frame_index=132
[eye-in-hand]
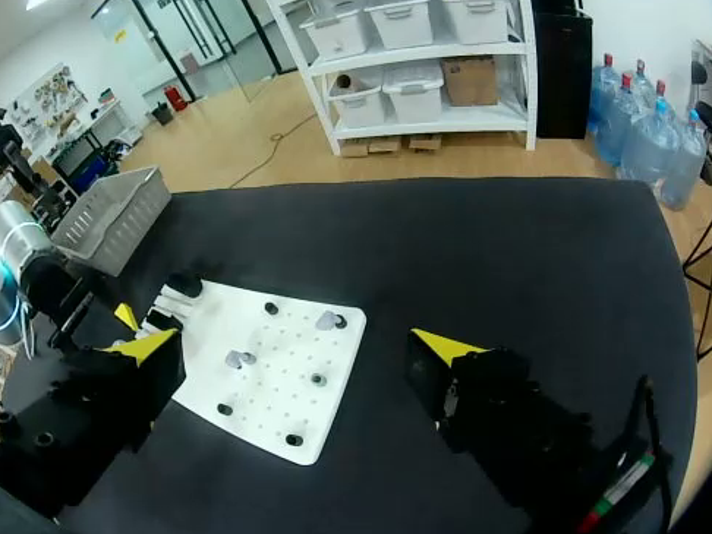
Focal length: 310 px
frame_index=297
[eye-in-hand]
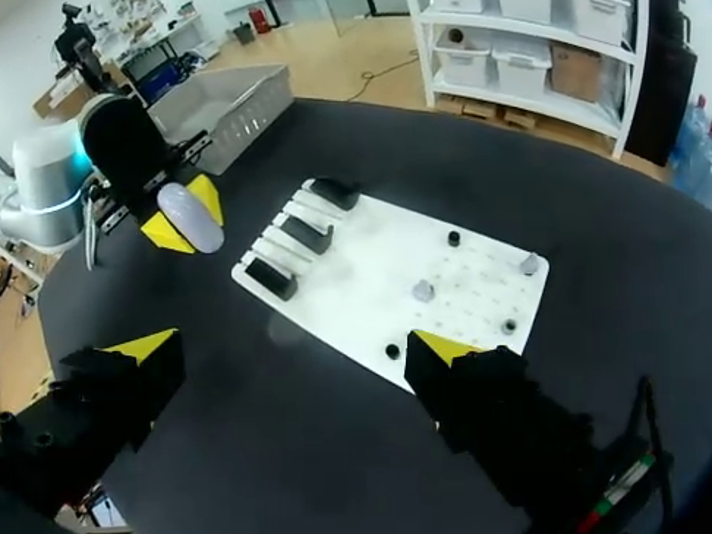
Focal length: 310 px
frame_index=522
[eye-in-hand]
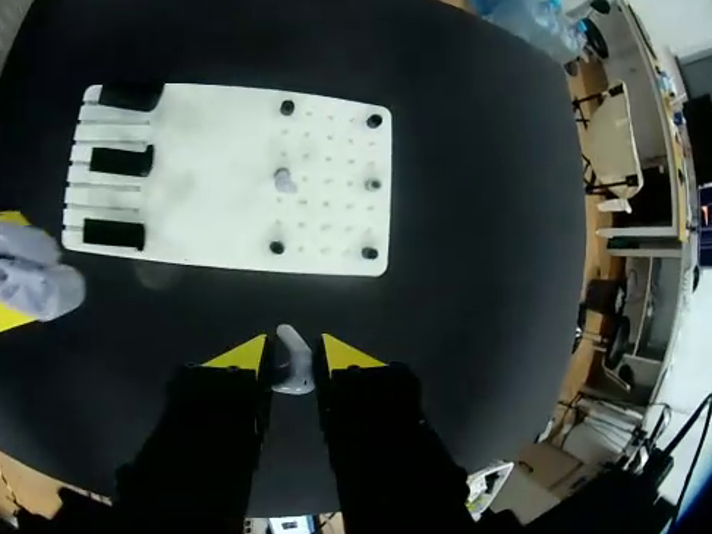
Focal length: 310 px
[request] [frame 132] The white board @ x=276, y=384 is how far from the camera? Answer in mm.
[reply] about 277 millimetres
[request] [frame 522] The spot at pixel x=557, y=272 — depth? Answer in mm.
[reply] about 384 millimetres
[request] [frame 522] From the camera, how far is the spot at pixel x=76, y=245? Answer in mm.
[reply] about 186 millimetres
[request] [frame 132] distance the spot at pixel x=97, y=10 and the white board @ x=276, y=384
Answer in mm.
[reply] about 5085 millimetres
